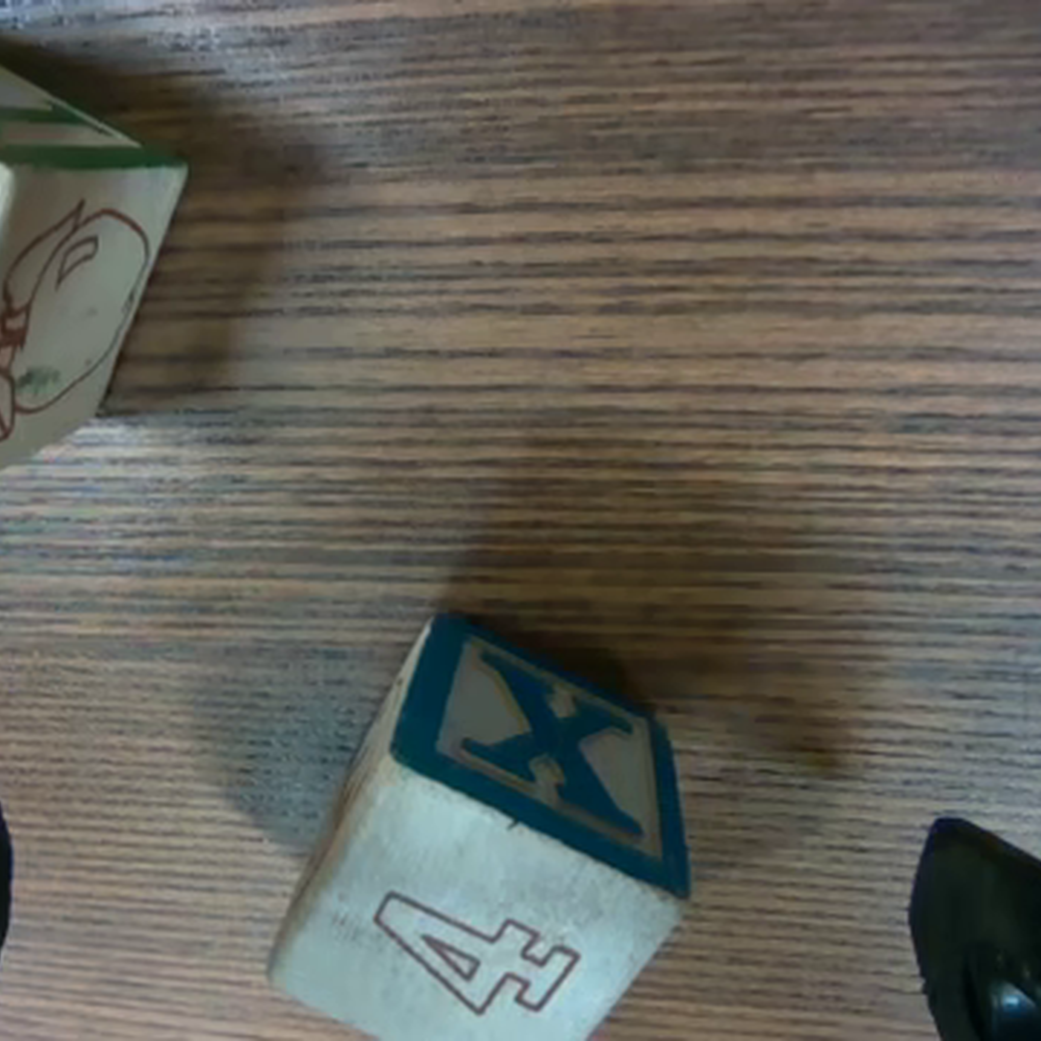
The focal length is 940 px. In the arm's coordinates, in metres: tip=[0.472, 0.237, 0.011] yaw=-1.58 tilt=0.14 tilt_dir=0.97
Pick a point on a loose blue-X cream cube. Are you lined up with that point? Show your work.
Loose blue-X cream cube: at (501, 842)
Going straight down, the gripper lands at: (460, 862)
Error right in the picture ~ 0.006 m
Error up in the picture ~ 0.013 m
Picture right, in the arm's axes = (cos(yaw), sin(yaw)) = (cos(-1.58), sin(-1.58)) = (-0.009, -1.000)
Picture up, in the arm's axes = (-sin(yaw), cos(yaw)) = (1.000, -0.009)
Move = error right * picture right + error up * picture up = 0.006 * (-0.009, -1.000) + 0.013 * (1.000, -0.009) = (0.013, -0.006) m
Goal = tip + move = (0.472, 0.237) + (0.013, -0.006) = (0.485, 0.231) m
Distance to move = sqrt(0.013**2 + (-0.006)**2) = 0.014 m
Lined up (within 0.02 m)? 0.014 < 0.02, so yes
